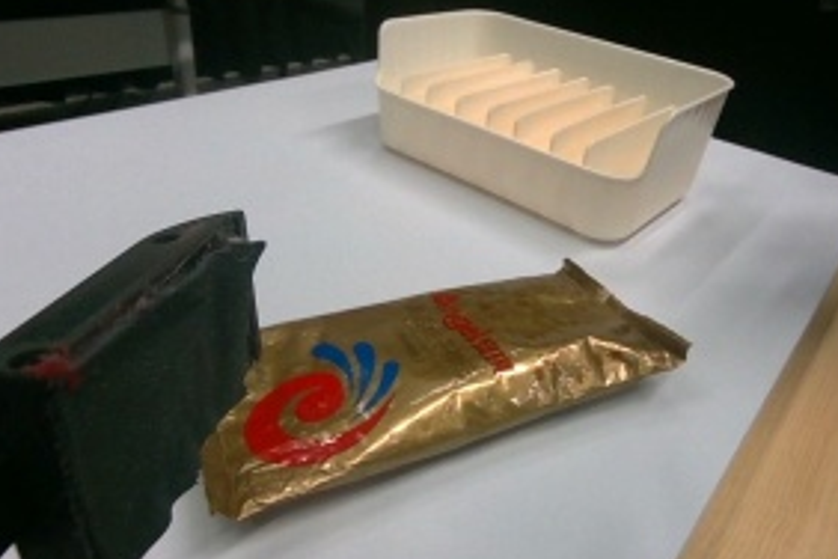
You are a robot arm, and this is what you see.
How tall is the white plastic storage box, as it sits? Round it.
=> about 9 cm
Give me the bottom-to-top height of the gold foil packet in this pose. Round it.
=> about 3 cm
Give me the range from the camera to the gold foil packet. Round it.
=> about 24 cm
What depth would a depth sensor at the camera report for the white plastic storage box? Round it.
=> about 43 cm
